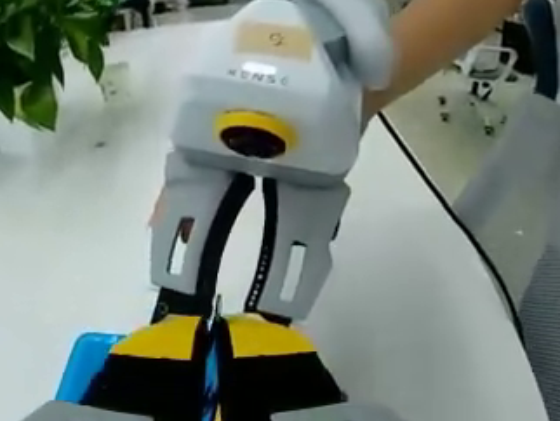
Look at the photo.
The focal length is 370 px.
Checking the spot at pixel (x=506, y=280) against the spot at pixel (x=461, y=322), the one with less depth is the spot at pixel (x=461, y=322).
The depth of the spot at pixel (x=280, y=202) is 165 millimeters.
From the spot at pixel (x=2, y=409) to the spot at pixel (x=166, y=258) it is 213 millimeters.
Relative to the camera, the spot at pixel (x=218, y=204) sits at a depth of 165 millimeters.
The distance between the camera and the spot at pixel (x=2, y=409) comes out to 195 millimeters.
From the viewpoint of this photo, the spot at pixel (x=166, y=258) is 159 millimeters away.
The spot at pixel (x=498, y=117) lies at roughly 2199 millimeters from the camera.
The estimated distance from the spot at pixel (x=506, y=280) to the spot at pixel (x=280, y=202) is 330 millimeters.
